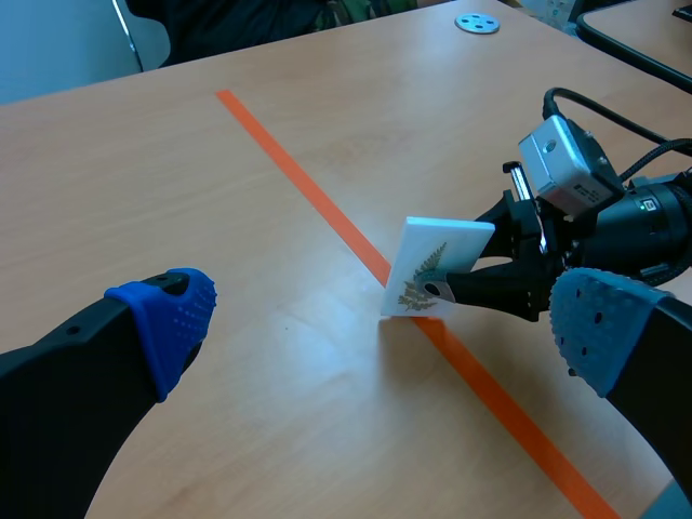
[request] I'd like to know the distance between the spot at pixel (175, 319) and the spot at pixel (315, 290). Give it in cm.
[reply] 25.8cm
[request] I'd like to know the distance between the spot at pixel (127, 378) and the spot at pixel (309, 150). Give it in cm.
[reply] 40.8cm
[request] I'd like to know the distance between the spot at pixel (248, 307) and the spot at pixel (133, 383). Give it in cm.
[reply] 25.8cm
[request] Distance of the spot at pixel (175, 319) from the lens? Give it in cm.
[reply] 9.8cm
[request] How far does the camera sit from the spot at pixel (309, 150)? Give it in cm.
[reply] 46.4cm
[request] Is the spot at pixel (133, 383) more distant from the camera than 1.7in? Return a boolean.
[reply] true
